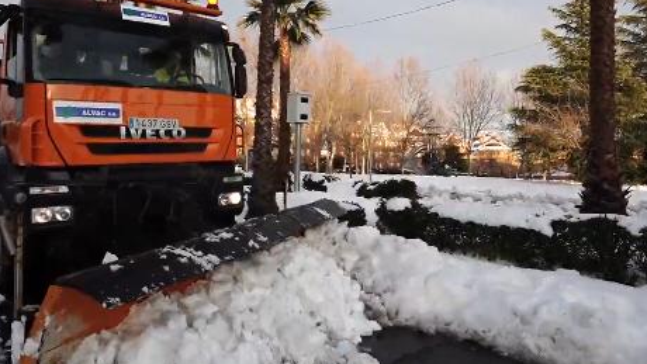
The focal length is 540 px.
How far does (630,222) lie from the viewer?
6.68 m

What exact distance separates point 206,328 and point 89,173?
2210 mm

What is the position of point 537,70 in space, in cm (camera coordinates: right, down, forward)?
(1299, -676, 3220)

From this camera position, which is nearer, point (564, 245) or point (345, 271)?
point (345, 271)

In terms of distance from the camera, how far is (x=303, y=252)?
4920 millimetres

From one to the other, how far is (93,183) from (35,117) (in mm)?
762

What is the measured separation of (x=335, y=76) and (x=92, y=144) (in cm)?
4485

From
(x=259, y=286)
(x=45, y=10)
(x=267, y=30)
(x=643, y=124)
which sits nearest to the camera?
(x=259, y=286)

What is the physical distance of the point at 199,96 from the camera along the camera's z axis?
18.6 ft

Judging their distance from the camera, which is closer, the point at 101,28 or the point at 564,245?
the point at 101,28

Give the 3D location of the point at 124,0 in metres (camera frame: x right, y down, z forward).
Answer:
(-2.22, -2.02, 5.81)

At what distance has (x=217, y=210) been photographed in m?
5.80

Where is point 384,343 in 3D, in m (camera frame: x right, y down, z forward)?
(0.50, 1.32, 4.55)

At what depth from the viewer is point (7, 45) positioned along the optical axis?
211 inches

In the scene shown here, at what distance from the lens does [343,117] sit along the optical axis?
49.2 meters

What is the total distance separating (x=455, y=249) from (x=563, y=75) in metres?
27.6

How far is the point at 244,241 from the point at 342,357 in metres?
1.13

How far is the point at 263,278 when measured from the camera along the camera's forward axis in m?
4.28

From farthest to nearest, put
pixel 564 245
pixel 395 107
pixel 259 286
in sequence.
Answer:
pixel 395 107
pixel 564 245
pixel 259 286

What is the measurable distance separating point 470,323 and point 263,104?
10129mm

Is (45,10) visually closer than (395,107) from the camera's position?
Yes

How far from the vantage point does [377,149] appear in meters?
55.0

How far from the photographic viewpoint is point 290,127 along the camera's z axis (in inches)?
918
